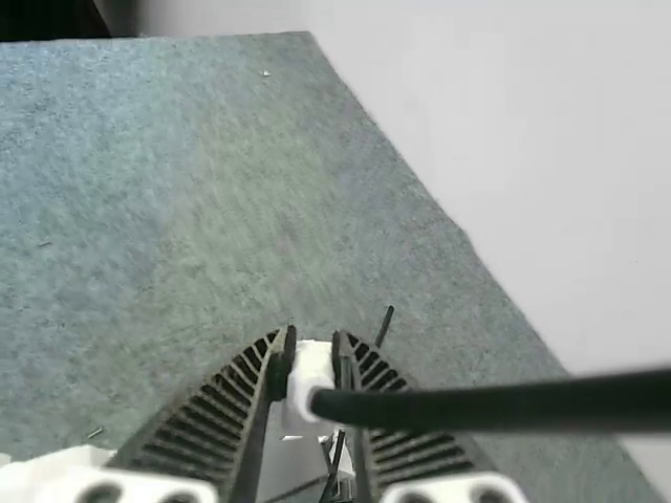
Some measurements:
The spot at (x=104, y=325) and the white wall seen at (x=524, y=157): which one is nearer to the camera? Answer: The spot at (x=104, y=325).
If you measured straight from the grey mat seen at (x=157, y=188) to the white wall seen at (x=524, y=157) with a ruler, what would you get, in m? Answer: 0.352 metres.
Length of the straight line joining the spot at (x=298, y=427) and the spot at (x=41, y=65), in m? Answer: 0.538 metres.
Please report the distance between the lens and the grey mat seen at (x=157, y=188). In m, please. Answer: 0.448 metres.
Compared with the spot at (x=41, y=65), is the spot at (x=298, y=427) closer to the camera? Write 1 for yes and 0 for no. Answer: 1
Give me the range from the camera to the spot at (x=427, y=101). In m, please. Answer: 0.538 metres.
